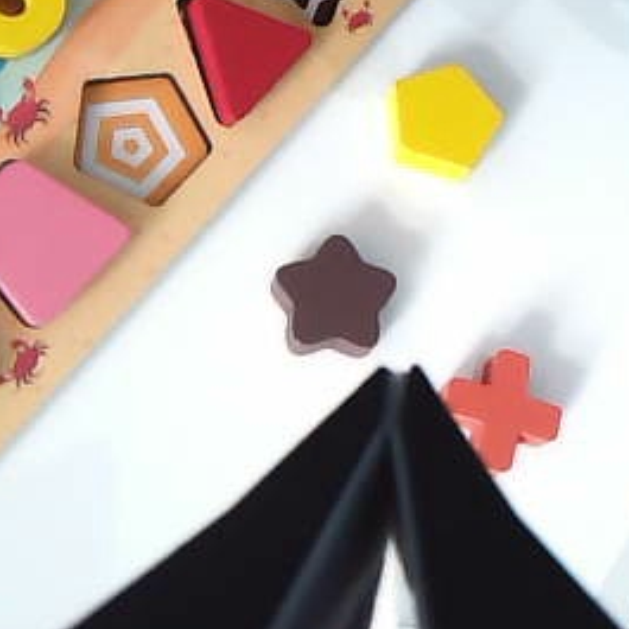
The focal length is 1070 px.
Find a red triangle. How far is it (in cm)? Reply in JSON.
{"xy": [248, 51], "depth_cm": 29.8}
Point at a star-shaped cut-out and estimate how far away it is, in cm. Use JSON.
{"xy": [331, 295], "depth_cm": 29.2}
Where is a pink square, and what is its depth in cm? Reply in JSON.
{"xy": [36, 236], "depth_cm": 26.4}
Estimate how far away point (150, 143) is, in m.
0.291
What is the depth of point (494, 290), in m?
0.320
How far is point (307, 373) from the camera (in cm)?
29.5
